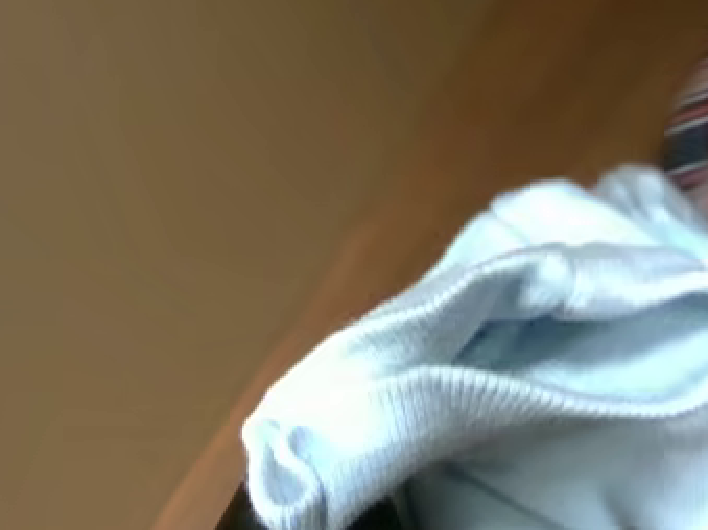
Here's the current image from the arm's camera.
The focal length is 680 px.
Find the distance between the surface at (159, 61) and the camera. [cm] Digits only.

38.6

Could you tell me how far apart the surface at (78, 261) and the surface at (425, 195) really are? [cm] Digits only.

24.4

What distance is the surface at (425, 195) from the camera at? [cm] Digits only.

49.5

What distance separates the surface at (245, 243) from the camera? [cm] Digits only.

49.5

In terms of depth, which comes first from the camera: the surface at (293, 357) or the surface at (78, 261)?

surface at (78, 261)

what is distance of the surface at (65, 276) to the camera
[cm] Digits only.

43.4

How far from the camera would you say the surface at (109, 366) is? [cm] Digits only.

49.4

